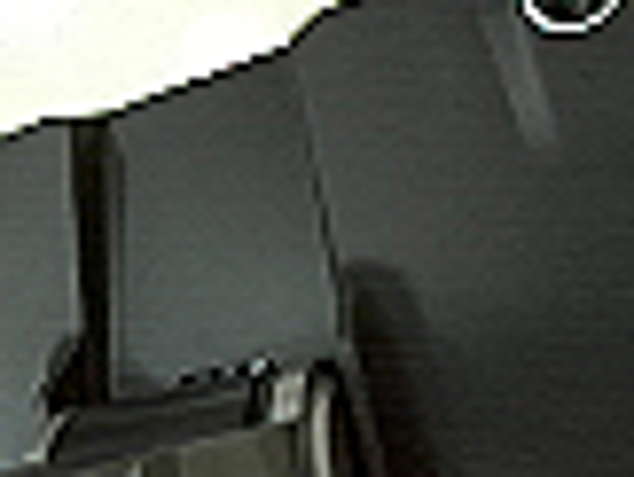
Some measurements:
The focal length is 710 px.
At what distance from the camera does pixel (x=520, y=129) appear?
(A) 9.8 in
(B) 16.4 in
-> B
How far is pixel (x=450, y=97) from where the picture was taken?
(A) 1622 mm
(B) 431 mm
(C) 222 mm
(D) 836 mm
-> B
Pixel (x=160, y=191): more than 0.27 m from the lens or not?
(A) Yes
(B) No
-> A
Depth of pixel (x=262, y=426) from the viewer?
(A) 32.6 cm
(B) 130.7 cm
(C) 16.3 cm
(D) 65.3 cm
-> A
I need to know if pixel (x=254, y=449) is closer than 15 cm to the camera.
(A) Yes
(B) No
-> B
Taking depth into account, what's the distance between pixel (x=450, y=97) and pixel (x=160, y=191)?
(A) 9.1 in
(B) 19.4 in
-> A
